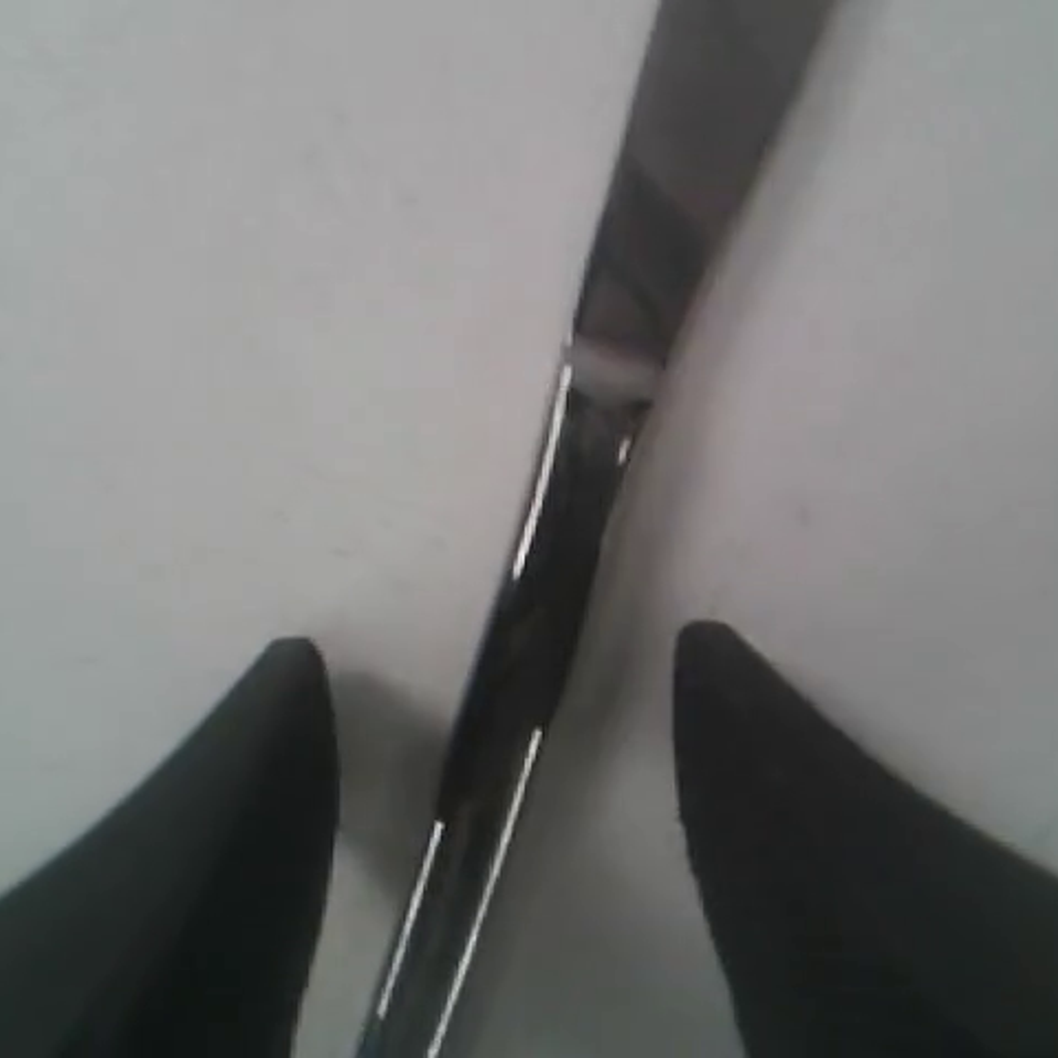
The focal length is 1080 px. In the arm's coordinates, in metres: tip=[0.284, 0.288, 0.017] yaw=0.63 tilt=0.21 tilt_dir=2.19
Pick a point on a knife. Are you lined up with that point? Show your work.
Knife: at (543, 571)
Where the gripper would land: (480, 745)
Offset right in the image ≈ 0.008 m
Offset up in the image ≈ 0.021 m
Image right, in the arm's axes = (cos(yaw), sin(yaw)) = (cos(0.63), sin(0.63)) = (0.808, 0.589)
Image up, in the arm's axes = (-sin(yaw), cos(yaw)) = (-0.589, 0.808)
Move = offset right * image right + offset up * image up = 0.008 * (0.808, 0.589) + 0.021 * (-0.589, 0.808) = (-0.006, 0.022) m
Target = tip + move = (0.284, 0.288) + (-0.006, 0.022) = (0.278, 0.310) m
Length of the move = sqrt((-0.006)^2 + 0.022^2) = 0.023 m
Lined up (within 0.02 m)? 0.023 >= 0.02, so no
